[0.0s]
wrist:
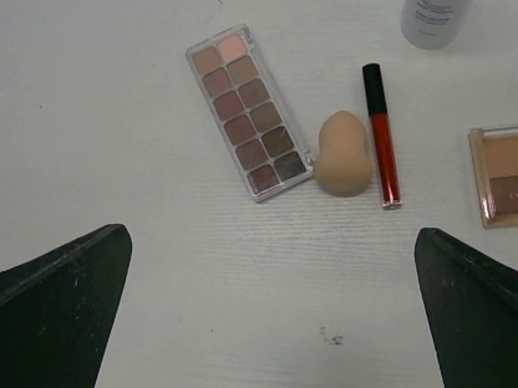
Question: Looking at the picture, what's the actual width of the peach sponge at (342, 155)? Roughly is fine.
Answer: Approx. 3 cm.

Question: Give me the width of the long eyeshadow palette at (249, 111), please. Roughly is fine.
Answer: Approx. 5 cm.

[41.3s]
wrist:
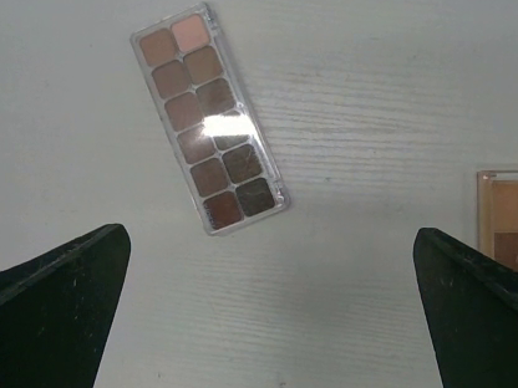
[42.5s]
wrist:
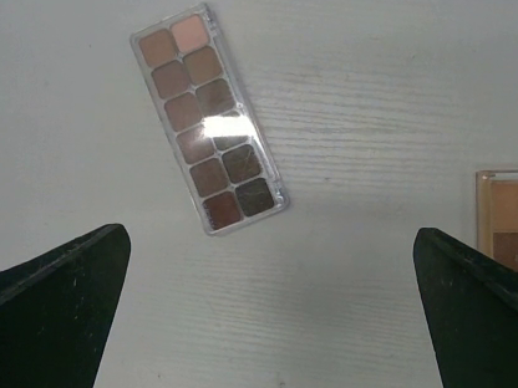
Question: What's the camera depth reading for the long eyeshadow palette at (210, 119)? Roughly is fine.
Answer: Approx. 29 cm.

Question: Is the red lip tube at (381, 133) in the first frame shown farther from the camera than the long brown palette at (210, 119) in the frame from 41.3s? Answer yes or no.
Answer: Yes.

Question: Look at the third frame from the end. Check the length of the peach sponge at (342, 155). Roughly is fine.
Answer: Approx. 6 cm.

